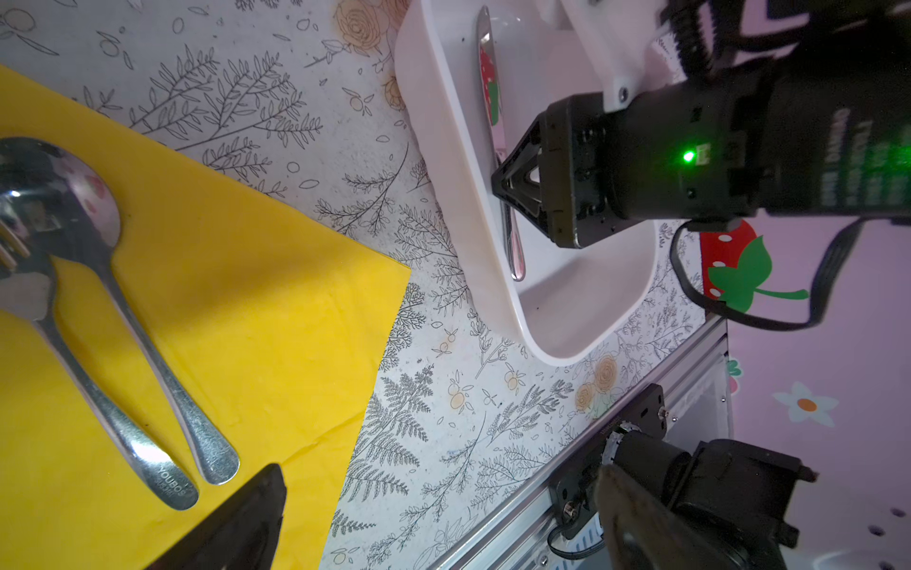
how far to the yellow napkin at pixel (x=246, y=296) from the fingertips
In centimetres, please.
Approximately 14.2 cm.
